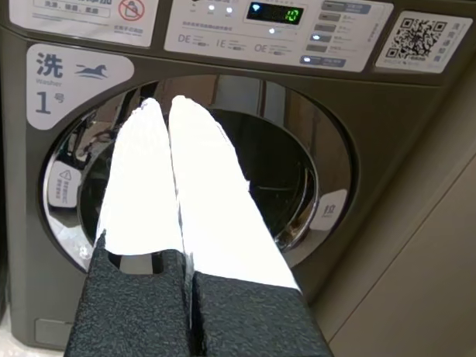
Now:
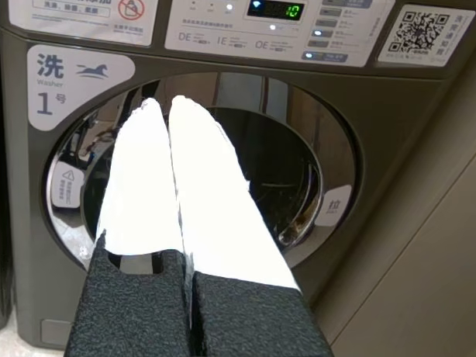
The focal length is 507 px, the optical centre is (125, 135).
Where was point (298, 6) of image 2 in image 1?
[298, 10]
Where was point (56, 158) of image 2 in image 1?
[54, 158]
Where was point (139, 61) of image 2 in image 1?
[138, 62]
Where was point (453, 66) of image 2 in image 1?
[450, 73]
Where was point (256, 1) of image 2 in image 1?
[256, 5]
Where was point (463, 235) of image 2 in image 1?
[456, 241]
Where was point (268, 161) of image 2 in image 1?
[265, 164]
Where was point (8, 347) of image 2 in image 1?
[1, 346]
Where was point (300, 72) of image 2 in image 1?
[298, 76]
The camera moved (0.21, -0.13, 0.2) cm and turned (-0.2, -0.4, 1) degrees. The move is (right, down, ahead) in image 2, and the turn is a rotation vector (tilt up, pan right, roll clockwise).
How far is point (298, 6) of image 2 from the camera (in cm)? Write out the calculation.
In image 1: (298, 10)
Lens distortion: small
With the camera's turn undone = (298, 10) rotated by (0.2, 0.4, -1) degrees = (300, 5)
Disparity in x = 300 - 298 = 2 px, too small to triangulate
Depth by eye ≈ 63.2 cm
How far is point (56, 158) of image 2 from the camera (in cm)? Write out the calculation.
In image 1: (54, 158)
Lens distortion: small
With the camera's turn undone = (54, 158) rotated by (0.2, 0.4, -1) degrees = (58, 157)
Disparity in x = 58 - 56 = 2 px, too small to triangulate
Depth by eye ≈ 81.2 cm
